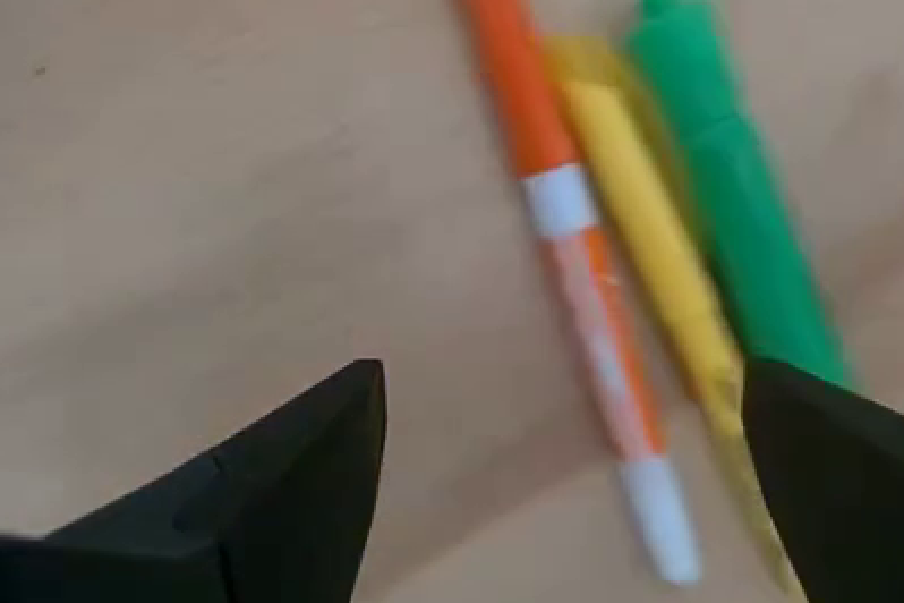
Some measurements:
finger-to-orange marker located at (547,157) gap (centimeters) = 5.4
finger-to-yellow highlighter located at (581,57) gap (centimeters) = 7.2
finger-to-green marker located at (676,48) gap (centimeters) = 7.6
